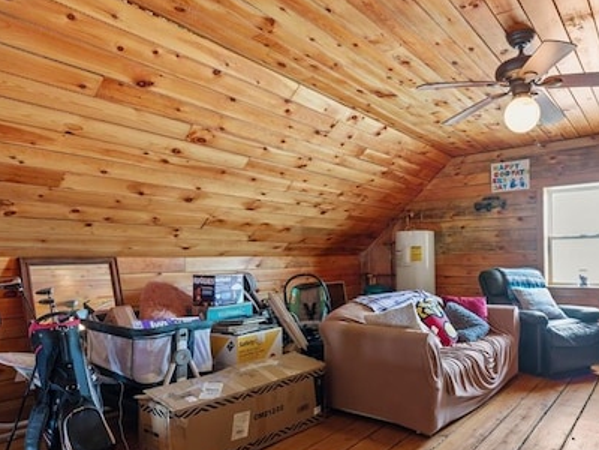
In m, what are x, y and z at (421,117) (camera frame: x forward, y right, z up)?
(3.68, 1.05, 0.91)

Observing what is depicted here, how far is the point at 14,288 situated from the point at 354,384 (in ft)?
7.73

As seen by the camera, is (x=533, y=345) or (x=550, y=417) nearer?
(x=550, y=417)

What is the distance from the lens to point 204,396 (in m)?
2.38

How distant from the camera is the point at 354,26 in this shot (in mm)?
2329

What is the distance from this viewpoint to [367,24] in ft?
7.55

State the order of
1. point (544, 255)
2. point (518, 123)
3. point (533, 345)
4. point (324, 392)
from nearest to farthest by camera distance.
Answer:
point (518, 123) < point (324, 392) < point (533, 345) < point (544, 255)

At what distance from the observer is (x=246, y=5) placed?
7.23 ft

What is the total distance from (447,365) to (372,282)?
3.16m

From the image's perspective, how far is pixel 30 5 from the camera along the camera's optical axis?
2120 mm

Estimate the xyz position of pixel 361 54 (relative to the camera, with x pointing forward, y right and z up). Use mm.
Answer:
(2627, 380, 993)

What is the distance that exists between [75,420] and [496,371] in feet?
9.08

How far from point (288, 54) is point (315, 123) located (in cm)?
86

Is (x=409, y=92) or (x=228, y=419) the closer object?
(x=228, y=419)

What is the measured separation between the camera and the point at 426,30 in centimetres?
233

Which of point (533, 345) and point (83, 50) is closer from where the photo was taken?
point (83, 50)

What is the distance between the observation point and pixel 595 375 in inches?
139

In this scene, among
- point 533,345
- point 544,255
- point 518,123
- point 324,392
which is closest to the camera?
point 518,123

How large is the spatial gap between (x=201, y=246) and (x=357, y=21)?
99.8 inches

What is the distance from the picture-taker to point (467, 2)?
2.06 metres

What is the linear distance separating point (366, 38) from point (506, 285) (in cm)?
274

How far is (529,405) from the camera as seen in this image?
115 inches

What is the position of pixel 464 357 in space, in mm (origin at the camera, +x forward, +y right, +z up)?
(2875, 1164, -933)
